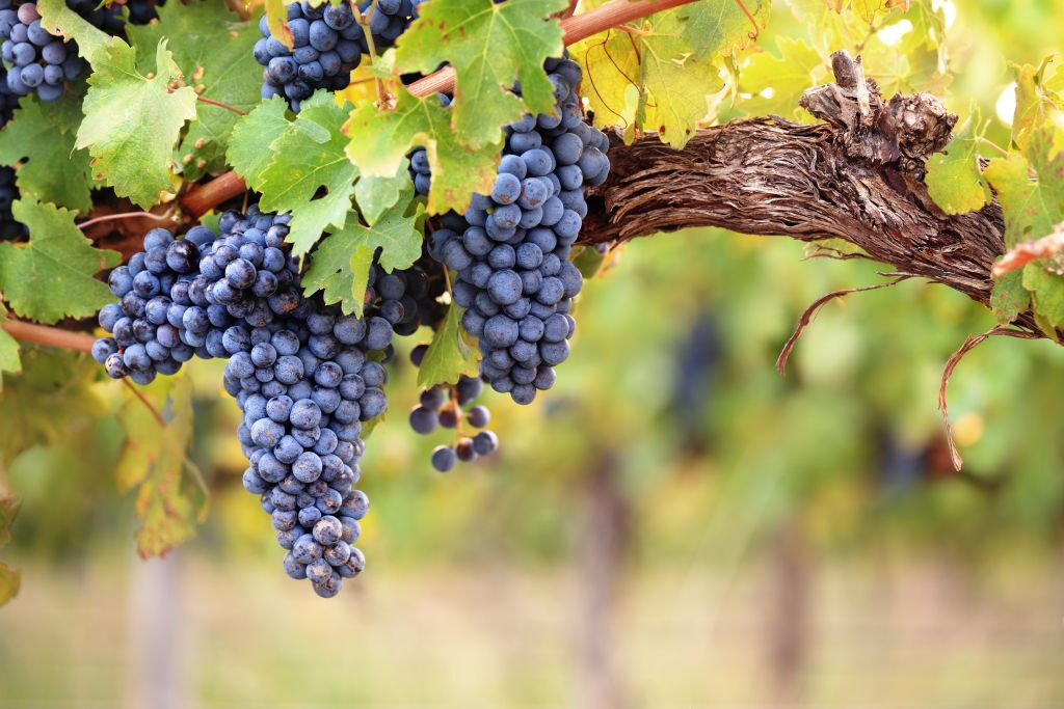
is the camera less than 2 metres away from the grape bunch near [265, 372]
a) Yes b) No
a
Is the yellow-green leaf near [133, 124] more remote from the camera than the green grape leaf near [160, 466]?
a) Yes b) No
b
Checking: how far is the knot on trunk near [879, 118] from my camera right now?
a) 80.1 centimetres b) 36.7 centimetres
a
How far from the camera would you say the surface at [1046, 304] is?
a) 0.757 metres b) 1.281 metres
a
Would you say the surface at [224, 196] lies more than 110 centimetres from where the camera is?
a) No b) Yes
a
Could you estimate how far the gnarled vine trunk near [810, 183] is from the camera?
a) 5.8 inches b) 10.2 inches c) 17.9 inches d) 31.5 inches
d
